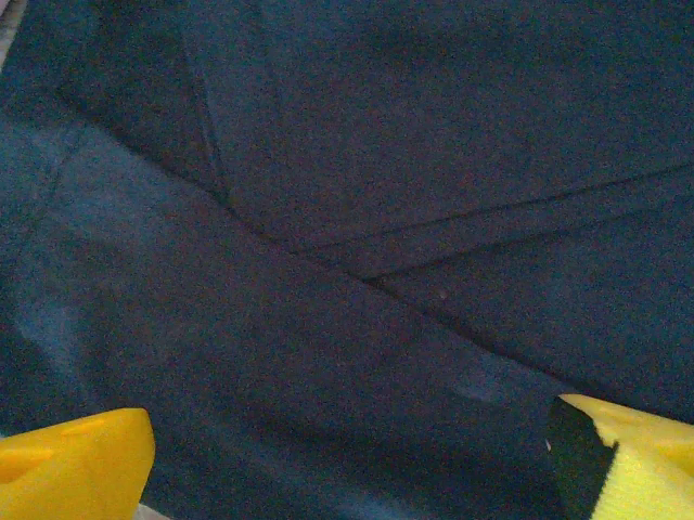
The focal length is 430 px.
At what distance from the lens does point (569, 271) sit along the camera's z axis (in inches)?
6.00

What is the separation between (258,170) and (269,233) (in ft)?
0.076

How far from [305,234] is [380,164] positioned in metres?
0.037

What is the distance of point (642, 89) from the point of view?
147 millimetres

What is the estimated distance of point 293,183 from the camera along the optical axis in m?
0.155

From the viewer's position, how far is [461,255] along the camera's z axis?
0.154 m

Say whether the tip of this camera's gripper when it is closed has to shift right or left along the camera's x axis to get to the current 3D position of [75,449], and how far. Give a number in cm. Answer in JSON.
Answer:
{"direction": "left", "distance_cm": 4.6}

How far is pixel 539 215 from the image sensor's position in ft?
0.497

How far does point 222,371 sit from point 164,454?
40 millimetres

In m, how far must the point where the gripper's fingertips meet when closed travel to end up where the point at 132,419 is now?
0.045

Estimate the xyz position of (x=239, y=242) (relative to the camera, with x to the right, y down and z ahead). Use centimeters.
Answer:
(-3.8, -0.7, 15.7)

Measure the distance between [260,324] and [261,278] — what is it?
0.017 metres

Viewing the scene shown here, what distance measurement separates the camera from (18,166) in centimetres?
15.7

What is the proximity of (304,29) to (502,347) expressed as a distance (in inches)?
5.30

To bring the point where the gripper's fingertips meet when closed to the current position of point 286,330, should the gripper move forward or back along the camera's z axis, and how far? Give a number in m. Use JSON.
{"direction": "forward", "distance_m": 0.065}

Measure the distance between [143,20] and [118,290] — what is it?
0.100 metres

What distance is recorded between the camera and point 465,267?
15.4 cm

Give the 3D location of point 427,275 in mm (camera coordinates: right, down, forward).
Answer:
(31, 5, 155)

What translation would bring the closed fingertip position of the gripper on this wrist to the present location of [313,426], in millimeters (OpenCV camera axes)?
(-12, 27, 66)

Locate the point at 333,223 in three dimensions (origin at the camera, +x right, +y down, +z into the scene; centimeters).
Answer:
(-0.3, -1.4, 15.5)

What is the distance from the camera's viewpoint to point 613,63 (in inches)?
5.78

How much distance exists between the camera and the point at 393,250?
15.5 cm
